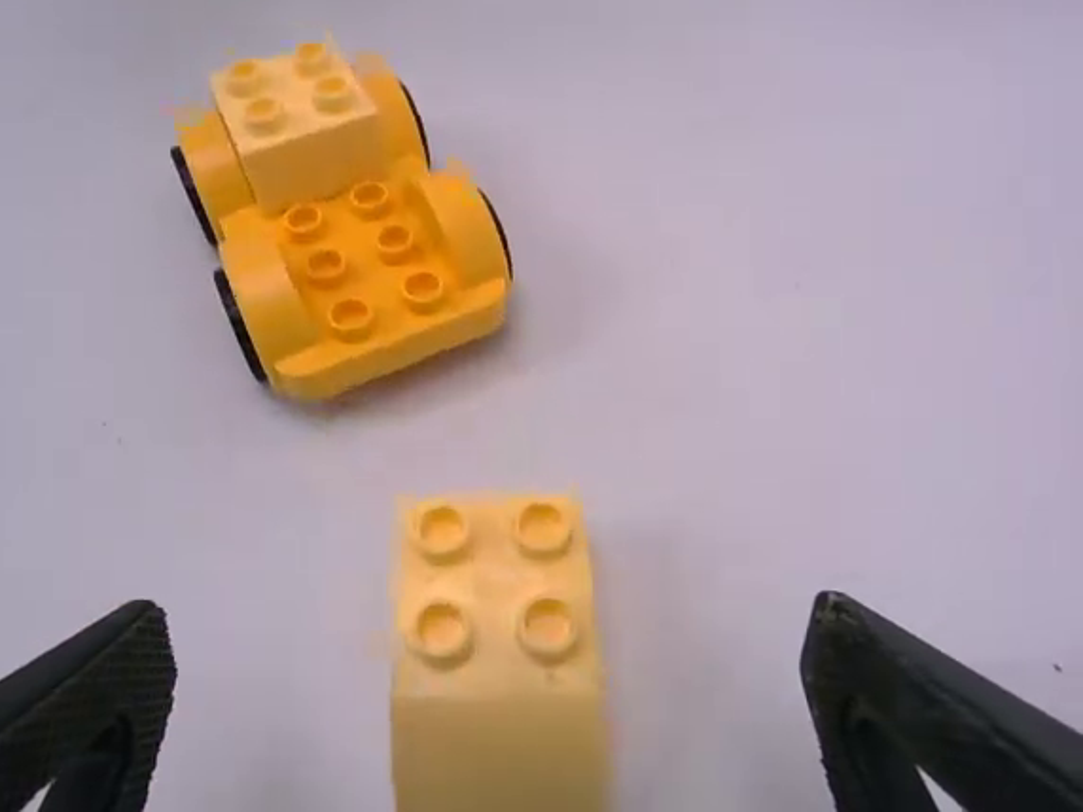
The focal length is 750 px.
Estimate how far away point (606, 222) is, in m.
0.20
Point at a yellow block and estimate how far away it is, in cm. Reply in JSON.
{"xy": [370, 281], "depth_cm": 16.0}
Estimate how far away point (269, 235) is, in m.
0.17
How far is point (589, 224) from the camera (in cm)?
20.0
